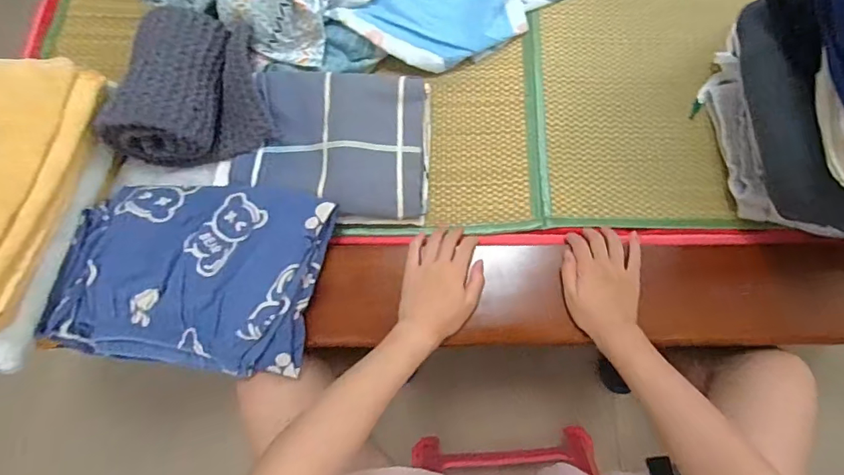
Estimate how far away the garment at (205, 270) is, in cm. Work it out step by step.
Edges: (56, 281), (318, 281)
Physical size ≈ 30.2 cm
Size in the image = 318 - 56 = 262 px
Focal length ≈ 460 px
Depth = focal length · physical size / size in the image = 460 · 30.2 / 262 = 53.0 cm
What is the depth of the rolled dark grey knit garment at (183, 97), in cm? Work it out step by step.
Edges: (95, 124), (270, 124)
Physical size ≈ 22.5 cm
Size in the image = 270 - 95 = 175 px
Depth = focal length · physical size / size in the image = 460 · 22.5 / 175 = 59.1 cm
